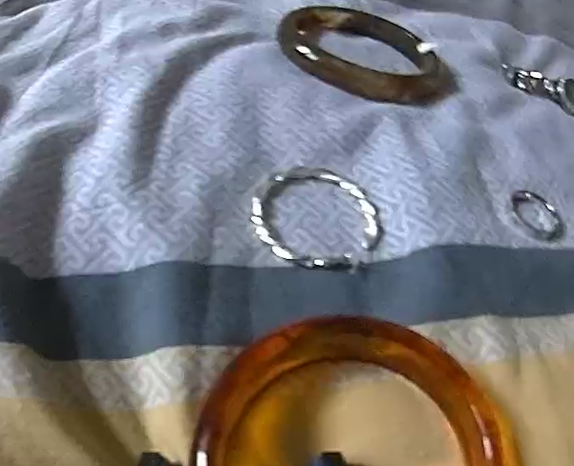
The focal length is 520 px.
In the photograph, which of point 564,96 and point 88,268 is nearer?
point 88,268

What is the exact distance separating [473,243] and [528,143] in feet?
0.257

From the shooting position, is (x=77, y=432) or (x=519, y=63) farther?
(x=519, y=63)

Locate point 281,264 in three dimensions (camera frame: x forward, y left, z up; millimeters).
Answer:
(140, 1, -9)

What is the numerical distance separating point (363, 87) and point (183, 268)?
0.113 meters

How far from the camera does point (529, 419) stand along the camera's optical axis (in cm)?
12.0

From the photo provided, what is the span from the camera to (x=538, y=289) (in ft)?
0.490

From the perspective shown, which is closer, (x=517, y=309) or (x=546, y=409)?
(x=546, y=409)

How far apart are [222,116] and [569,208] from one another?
134 millimetres

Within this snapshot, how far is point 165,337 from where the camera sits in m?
0.119

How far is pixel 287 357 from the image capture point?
118 millimetres

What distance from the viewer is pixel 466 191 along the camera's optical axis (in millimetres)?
171

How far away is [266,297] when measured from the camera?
0.132m

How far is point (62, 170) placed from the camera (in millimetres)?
149

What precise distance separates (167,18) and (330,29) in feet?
0.249

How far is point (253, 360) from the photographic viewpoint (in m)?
0.113

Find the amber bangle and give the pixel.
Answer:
[419,348]

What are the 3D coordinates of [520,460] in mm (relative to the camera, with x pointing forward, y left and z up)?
(111, -61, -54)
